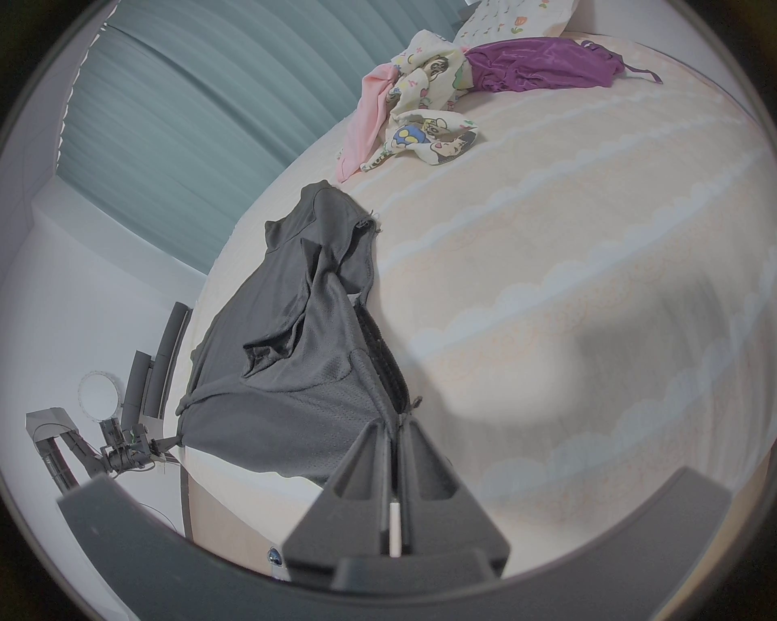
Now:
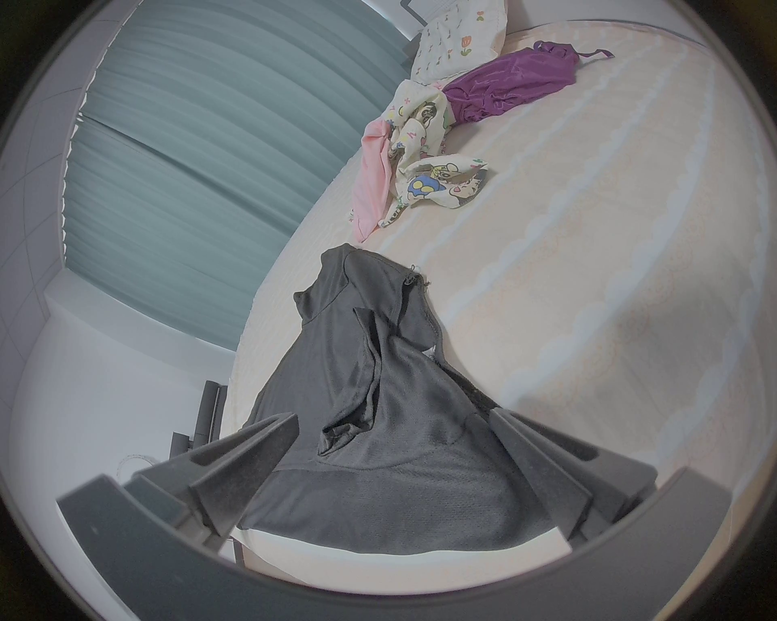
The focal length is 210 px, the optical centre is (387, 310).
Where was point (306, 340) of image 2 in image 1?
[265, 268]
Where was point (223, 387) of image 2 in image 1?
[191, 310]
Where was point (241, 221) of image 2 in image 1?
[240, 143]
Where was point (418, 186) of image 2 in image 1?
[403, 134]
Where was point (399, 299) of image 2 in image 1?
[348, 240]
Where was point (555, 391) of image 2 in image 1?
[455, 361]
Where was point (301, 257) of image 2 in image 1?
[289, 188]
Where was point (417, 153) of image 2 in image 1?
[415, 103]
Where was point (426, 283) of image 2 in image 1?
[378, 230]
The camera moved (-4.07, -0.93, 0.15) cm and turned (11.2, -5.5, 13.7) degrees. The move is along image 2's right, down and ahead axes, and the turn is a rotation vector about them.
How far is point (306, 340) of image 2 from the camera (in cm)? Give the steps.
Same point in image 1: (265, 268)
Lens distortion: too large to triangulate
Estimated depth ≈ 33.5 cm
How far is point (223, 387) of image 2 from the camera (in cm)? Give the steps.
Same point in image 1: (191, 310)
Lens distortion: too large to triangulate
Estimated depth ≈ 188.9 cm
